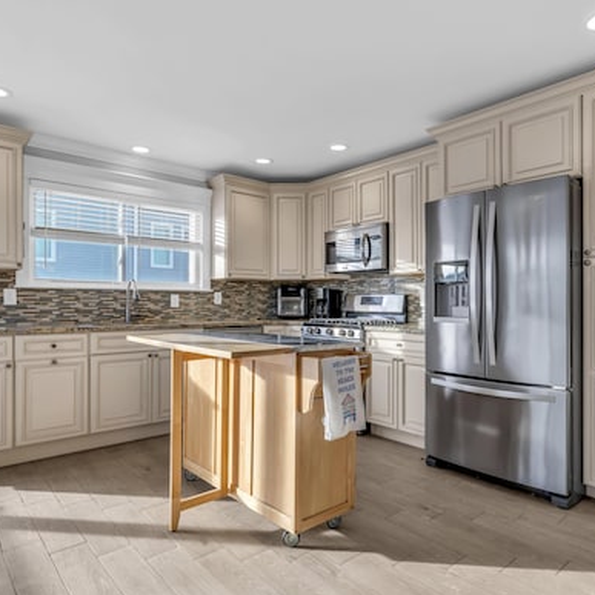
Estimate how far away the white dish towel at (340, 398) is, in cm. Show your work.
Edges: (338, 356), (343, 438)
True span ~ 36.7 cm
Apparent span = sqrt((343 - 338)**2 + (438 - 356)**2) = 82 px
Focal length ~ 470 px
Distance from the camera = focal length * true span / apparent span = 470 * 36.7 / 82 = 210.4 cm
